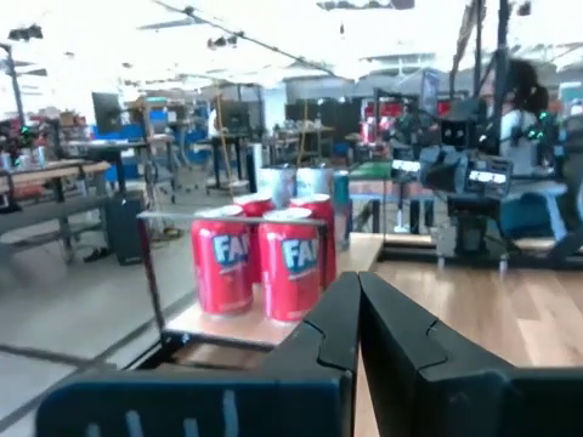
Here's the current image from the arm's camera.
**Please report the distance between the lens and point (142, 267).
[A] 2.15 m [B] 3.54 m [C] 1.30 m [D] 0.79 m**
B

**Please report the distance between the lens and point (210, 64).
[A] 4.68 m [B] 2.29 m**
A

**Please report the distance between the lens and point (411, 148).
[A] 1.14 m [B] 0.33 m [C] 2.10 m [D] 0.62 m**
D

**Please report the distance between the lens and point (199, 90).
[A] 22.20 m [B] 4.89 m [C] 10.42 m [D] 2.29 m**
B

